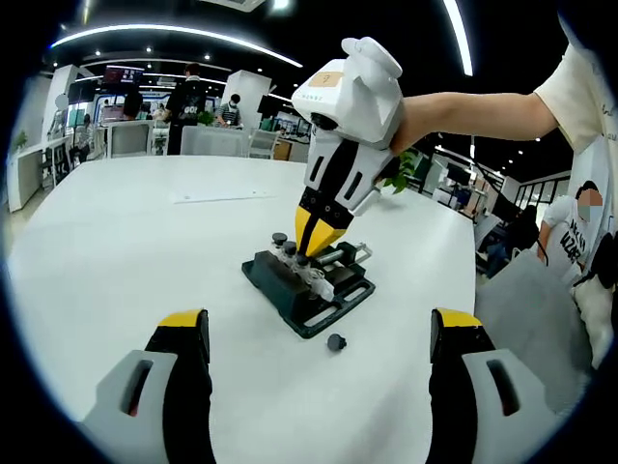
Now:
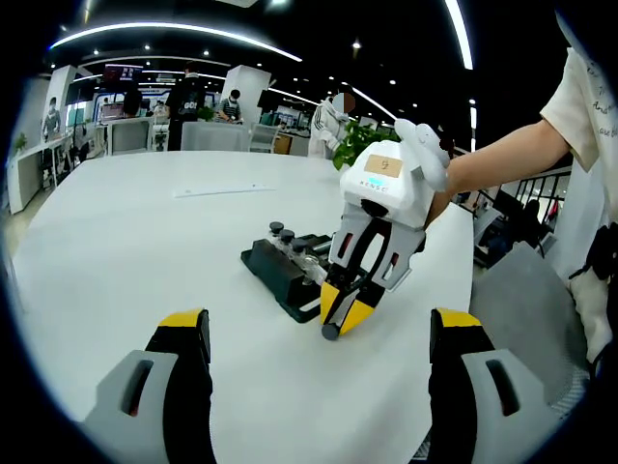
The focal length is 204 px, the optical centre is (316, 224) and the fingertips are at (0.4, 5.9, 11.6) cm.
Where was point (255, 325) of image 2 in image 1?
[258, 339]
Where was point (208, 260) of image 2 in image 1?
[207, 270]
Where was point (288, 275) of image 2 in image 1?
[292, 289]
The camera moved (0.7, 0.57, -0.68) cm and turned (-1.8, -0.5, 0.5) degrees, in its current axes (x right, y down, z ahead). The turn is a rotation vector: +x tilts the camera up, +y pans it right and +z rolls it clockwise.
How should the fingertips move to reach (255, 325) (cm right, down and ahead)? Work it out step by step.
Match in image 1: (258, 339)
Lens distortion: too large to triangulate
Depth by eye ≈ 18.5 cm
Right of the camera ≈ -6.2 cm
Down from the camera ≈ 10.4 cm
From the fingertips = (right, down, depth) - fingertips = (-6.2, 10.4, 18.5) - (0.4, 5.9, 11.6) = (-6.6, 4.5, 6.9) cm
Is that point where the fingertips would close? no
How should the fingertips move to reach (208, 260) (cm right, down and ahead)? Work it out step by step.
Match in image 1: (207, 270)
Lens distortion: too large to triangulate
Depth by eye ≈ 25.0 cm
Right of the camera ≈ -14.9 cm
Down from the camera ≈ 5.0 cm
From the fingertips = (right, down, depth) - fingertips = (-14.9, 5.0, 25.0) - (0.4, 5.9, 11.6) = (-15.3, -0.9, 13.4) cm
Is that point where the fingertips would close? no
